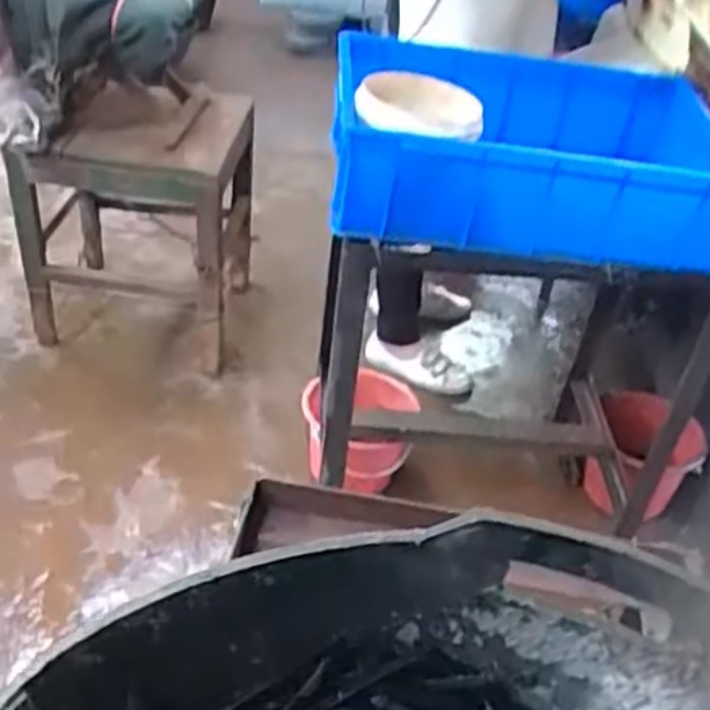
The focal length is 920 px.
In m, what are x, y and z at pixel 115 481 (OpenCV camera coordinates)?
(-0.463, 0.245, 1.774)

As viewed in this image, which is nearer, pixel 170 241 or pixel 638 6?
pixel 638 6

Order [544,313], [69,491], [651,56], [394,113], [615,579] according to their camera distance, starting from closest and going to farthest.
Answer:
[615,579] → [394,113] → [651,56] → [69,491] → [544,313]

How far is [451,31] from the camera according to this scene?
155.0 cm

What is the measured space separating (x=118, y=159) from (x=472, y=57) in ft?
2.733

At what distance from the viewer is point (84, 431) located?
1790 millimetres

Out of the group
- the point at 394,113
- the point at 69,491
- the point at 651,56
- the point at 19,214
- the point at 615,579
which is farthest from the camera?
the point at 19,214

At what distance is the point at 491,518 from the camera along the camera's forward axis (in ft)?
1.518

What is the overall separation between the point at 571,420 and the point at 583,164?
739 millimetres

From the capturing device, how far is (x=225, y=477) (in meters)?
1.763

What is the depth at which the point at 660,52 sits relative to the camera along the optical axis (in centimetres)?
145.8

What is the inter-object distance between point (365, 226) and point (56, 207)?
1.104 meters

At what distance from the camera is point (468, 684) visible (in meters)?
0.501

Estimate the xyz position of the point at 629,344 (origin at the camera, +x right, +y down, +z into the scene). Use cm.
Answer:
(56.7, -2.1, 188.8)

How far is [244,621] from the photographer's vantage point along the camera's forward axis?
1.578ft

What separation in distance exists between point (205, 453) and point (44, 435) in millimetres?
312

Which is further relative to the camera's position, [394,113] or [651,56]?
[651,56]

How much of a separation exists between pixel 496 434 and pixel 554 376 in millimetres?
500

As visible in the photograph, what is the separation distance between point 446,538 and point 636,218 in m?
0.766

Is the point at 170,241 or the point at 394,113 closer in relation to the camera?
the point at 394,113

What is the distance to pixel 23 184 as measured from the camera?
6.230 feet

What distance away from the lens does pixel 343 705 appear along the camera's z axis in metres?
0.480

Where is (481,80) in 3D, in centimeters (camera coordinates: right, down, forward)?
(17.4, -37.6, 125.5)
